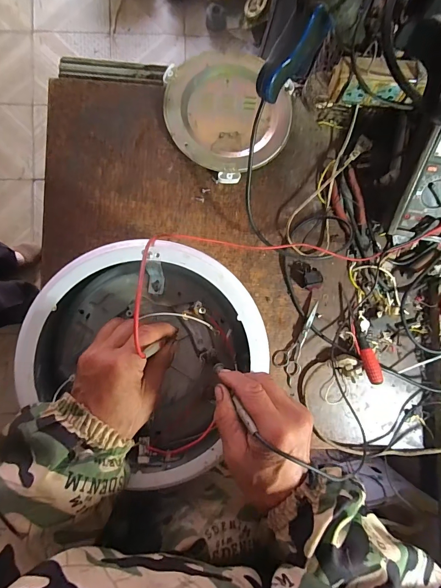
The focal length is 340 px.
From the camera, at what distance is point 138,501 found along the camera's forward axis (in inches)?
14.02

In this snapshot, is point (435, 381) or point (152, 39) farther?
point (152, 39)

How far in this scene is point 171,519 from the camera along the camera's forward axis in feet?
1.087

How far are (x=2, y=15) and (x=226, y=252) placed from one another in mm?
1377

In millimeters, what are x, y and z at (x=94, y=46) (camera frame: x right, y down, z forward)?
(-473, -928, 1267)

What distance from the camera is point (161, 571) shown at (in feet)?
0.818

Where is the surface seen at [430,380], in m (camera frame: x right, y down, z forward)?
(0.350, 0.144, 0.563)

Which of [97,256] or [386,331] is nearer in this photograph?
[97,256]

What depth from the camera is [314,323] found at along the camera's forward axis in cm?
56.3

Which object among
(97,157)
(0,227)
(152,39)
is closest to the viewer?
(97,157)

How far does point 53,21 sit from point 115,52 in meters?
0.226

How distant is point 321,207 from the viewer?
56.5 cm

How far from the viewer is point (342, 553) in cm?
27.3

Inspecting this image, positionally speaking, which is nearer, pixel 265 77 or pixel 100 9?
pixel 265 77

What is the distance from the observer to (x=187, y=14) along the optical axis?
1.305 m

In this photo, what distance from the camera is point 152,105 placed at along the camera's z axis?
1.767ft

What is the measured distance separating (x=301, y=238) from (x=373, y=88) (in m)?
0.225

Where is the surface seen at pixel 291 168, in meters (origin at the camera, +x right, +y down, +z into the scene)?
(0.118, -0.208, 0.561)

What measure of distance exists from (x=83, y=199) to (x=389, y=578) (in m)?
0.569

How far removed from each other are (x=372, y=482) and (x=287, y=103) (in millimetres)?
1148

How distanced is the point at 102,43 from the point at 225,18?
48.0 cm

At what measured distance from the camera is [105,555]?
263 mm

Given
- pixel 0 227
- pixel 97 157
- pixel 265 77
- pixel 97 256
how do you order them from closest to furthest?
pixel 97 256 < pixel 265 77 < pixel 97 157 < pixel 0 227
